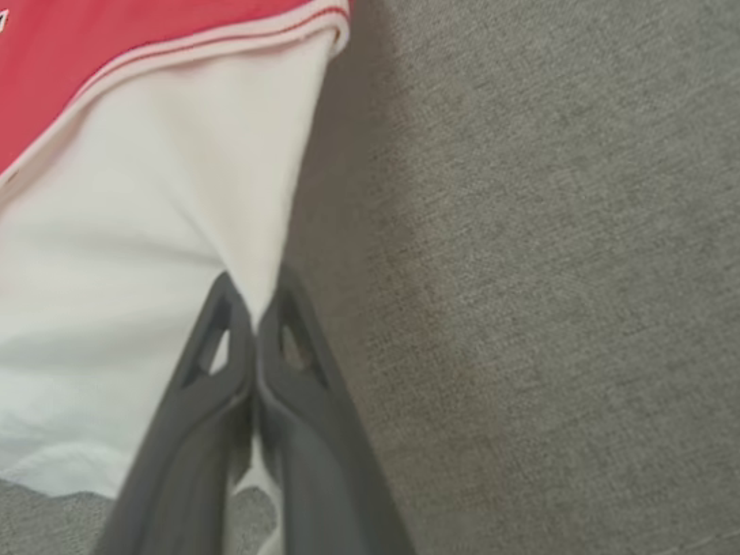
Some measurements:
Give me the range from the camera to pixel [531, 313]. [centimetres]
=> About 14.5 centimetres
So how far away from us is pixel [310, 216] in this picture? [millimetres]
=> About 168 millimetres
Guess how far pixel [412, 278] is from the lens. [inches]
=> About 6.1 inches
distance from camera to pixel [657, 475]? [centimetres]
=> About 13.0 centimetres
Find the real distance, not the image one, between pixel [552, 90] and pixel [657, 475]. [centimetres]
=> About 8.3 centimetres
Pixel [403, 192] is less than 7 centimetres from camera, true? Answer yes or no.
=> No
